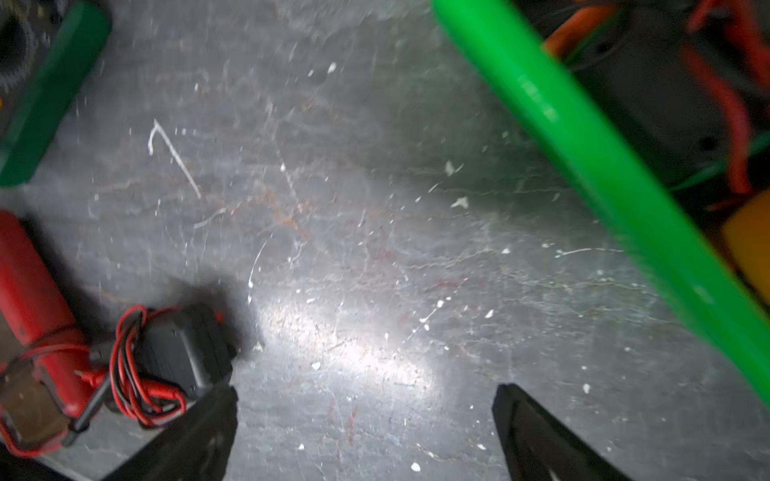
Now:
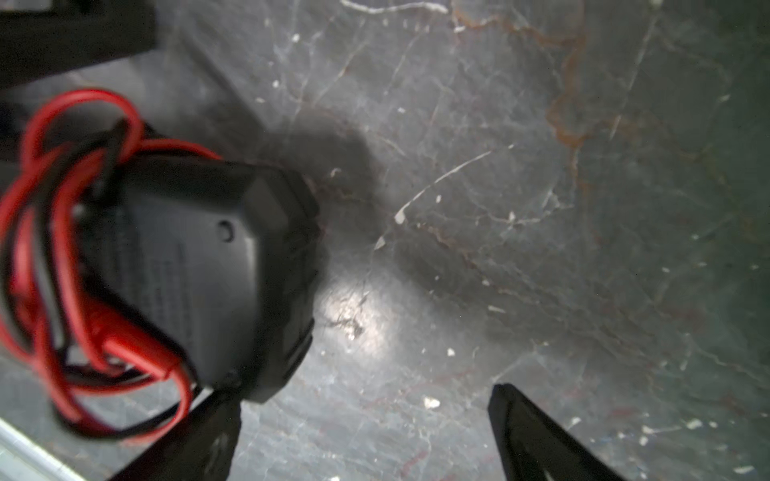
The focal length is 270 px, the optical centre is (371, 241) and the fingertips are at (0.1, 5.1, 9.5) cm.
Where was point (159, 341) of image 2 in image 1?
[168, 384]
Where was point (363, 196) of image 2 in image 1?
[233, 284]
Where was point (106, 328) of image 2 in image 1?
[149, 386]
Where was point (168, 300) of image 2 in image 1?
[164, 366]
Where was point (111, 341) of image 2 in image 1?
[151, 390]
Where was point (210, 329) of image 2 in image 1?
[181, 371]
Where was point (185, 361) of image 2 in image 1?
[179, 388]
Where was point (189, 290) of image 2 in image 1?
[170, 359]
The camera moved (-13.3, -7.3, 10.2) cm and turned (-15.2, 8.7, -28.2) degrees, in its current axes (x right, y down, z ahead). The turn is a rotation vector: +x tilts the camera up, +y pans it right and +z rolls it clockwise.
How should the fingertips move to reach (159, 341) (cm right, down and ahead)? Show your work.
In image 1: (168, 384)
Lens distortion: small, but non-square pixels can throw off triangulation
Depth by eye ~ 8.4 cm
Right of the camera ~ -6.6 cm
Down from the camera ~ 2.9 cm
From the fingertips = (right, down, depth) - fingertips = (-6.6, 2.9, 8.4) - (0.1, 5.1, 9.5) = (-6.7, -2.2, -1.1) cm
Would closing now pinch that exact spot? no
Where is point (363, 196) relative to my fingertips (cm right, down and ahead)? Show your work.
In image 1: (233, 284)
Lens distortion: small
Corrected for the turn = (233, 284) rotated by (15.2, -8.7, 28.2) degrees = (187, 125)
Parallax in x = 187 - 363 = -176 px
Pixels from centre = 187 - 371 = -184 px
Depth = (focal length * move right - pixels from centre * move ahead) / parallax = (270 * (-13.3) - (-184) * 10.2) / (-176) = (-3591 - (-1876.8)) / (-176) = -1714.2 / (-176) = 9.7 cm
Right of the camera = (x - centre x) * depth / focal length = (363 - 371) * 9.7 / 270 = -0.3 cm
Down from the camera = (y - centre y) * depth / focal length = (196 - 241) * 9.7 / 270 = -1.6 cm
From the fingertips = (right, down, depth) - fingertips = (-0.3, -1.6, 9.7) - (0.1, 5.1, 9.5) = (-0.4, -6.7, 0.2) cm
Would closing now pinch that exact spot? no
